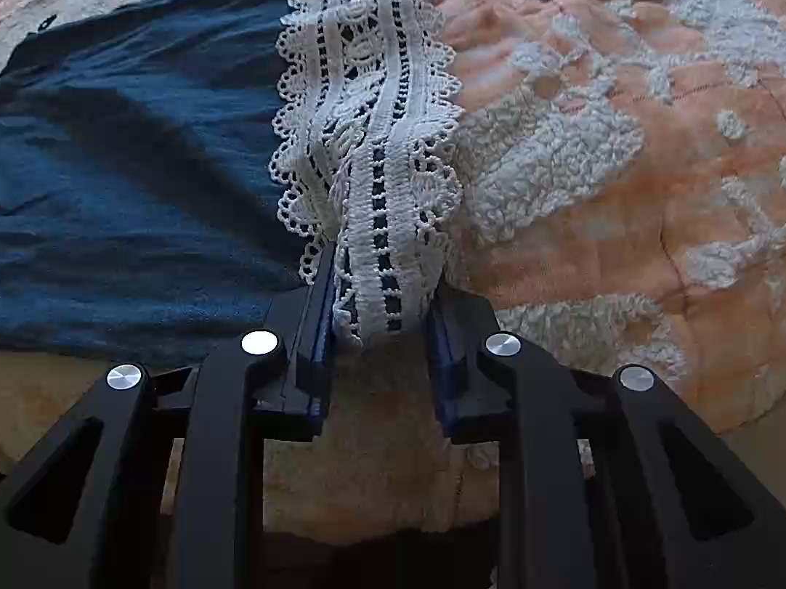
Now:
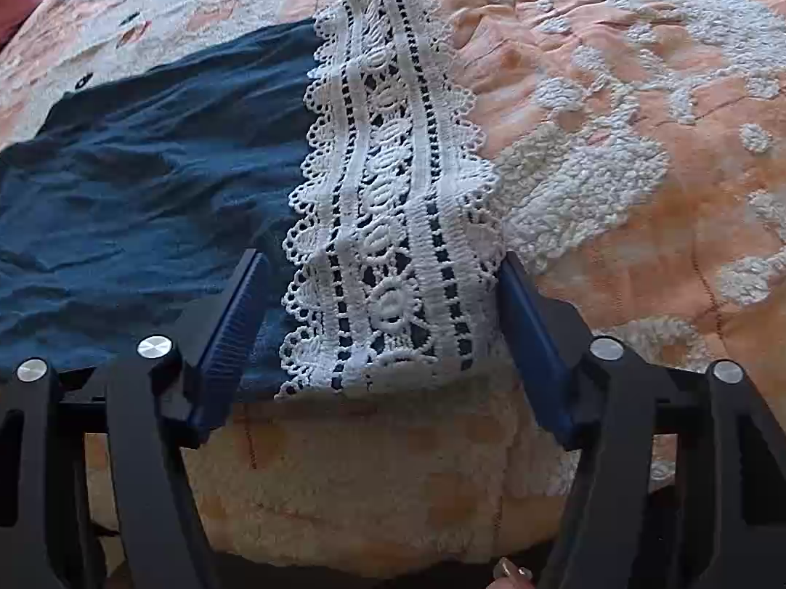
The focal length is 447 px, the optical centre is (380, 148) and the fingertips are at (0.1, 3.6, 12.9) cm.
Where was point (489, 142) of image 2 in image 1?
[463, 97]
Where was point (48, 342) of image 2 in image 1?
[13, 294]
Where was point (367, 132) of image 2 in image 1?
[340, 84]
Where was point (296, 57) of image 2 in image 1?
[268, 2]
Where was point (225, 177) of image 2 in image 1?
[190, 122]
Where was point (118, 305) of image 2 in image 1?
[86, 253]
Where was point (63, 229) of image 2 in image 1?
[26, 171]
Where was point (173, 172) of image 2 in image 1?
[132, 110]
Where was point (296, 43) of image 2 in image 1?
out of view
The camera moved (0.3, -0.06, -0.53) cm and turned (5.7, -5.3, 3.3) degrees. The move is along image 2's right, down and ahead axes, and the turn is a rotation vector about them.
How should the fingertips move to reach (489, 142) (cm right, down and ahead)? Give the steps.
Match in image 1: (463, 97)
Lens distortion: too large to triangulate
Estimated depth ≈ 16.4 cm
Right of the camera = (x − centre x) × depth ÷ focal length = (489 − 380) × 16.4 ÷ 447 = 4.0 cm
Down from the camera = (y − centre y) × depth ÷ focal length = (142 − 148) × 16.4 ÷ 447 = -0.2 cm
From the fingertips = (right, down, depth) − fingertips = (4.0, -0.2, 16.4) − (0.1, 3.6, 12.9) = (3.9, -3.8, 3.5) cm
If I closed now, would that point be between the fingertips? no
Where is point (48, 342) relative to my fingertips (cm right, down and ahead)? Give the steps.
Match in image 1: (13, 294)
Lens distortion: too large to triangulate
Estimated depth ≈ 14.6 cm
Right of the camera ≈ -15.0 cm
Down from the camera ≈ 8.8 cm
From the fingertips = (right, down, depth) − fingertips = (-15.0, 8.8, 14.6) − (0.1, 3.6, 12.9) = (-15.1, 5.2, 1.7) cm
If I closed now, would that point be between the fingertips? no
